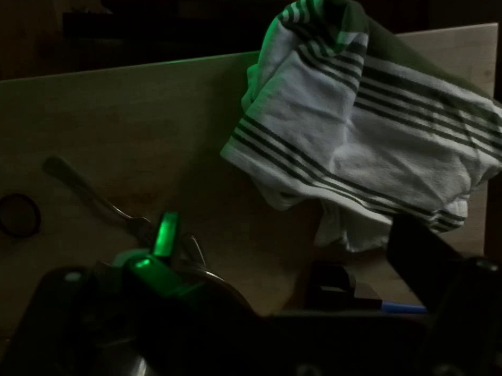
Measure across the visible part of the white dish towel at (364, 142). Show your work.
Physical size ≈ 32.3 cm
Edge pixels: (253, 65), (467, 214)
Apparent size = √((467 - 253)² + (214 - 65)²) = 261 px
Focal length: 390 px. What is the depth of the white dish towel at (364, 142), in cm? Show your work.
Distance = focal length × physical size / apparent size = 390 × 32.3 / 261 = 48.3 cm
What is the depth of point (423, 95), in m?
0.439
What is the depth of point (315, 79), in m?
0.431
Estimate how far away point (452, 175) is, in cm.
45.4
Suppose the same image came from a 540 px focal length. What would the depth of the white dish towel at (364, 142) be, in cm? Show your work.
Distance = focal length × physical size / apparent size = 540 × 32.3 / 261 = 66.8 cm
